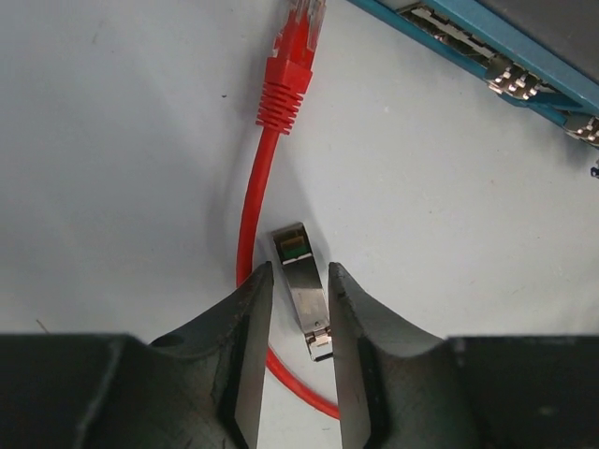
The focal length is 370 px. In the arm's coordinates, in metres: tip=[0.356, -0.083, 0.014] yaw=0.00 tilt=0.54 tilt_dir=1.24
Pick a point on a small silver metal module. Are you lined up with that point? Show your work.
Small silver metal module: pixel (300, 286)
Spot straight below the gripper: (298, 270)
Gap right in the image ~ 0.001 m
Gap up in the image ~ -0.007 m
Image right, in the arm's axes = (cos(yaw), sin(yaw)) = (cos(0.00), sin(0.00)) = (1.000, 0.000)
Image up, in the arm's axes = (-sin(yaw), cos(yaw)) = (0.000, 1.000)
Move = gap right * image right + gap up * image up = 0.001 * (1.000, 0.000) + (-0.007) * (0.000, 1.000) = (0.001, -0.007) m
Goal = tip + move = (0.356, -0.083) + (0.001, -0.007) = (0.357, -0.090) m
Length of the move = sqrt(0.001**2 + (-0.007)**2) = 0.007 m
Lined up (within 0.02 m)? 0.007 < 0.02, so yes
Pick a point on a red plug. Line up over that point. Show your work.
Red plug: pixel (288, 74)
Spot straight below the gripper: (298, 270)
Gap right in the image ~ -0.004 m
Gap up in the image ~ 0.074 m
Image right, in the arm's axes = (cos(yaw), sin(yaw)) = (cos(0.00), sin(0.00)) = (1.000, 0.000)
Image up, in the arm's axes = (-sin(yaw), cos(yaw)) = (0.000, 1.000)
Move = gap right * image right + gap up * image up = -0.004 * (1.000, 0.000) + 0.074 * (0.000, 1.000) = (-0.004, 0.074) m
Goal = tip + move = (0.356, -0.083) + (-0.004, 0.074) = (0.352, -0.009) m
Length of the move = sqrt((-0.004)**2 + 0.074**2) = 0.074 m
Lined up before the move (within 0.02 m)? 0.074 >= 0.02, so no
